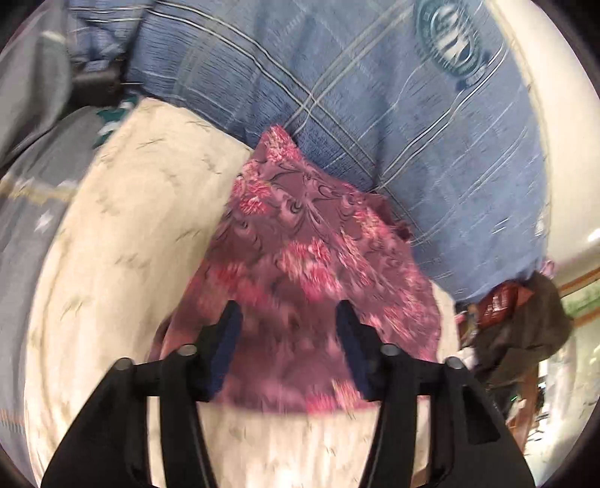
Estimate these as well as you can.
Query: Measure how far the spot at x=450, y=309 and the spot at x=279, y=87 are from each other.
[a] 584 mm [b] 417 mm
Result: [a]
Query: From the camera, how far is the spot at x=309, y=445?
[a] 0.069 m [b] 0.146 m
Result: [b]
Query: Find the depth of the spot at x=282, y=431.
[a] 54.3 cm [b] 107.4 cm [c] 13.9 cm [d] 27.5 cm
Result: [c]
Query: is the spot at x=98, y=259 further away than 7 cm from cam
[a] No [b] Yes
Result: [b]
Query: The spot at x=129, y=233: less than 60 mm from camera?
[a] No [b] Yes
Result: [a]
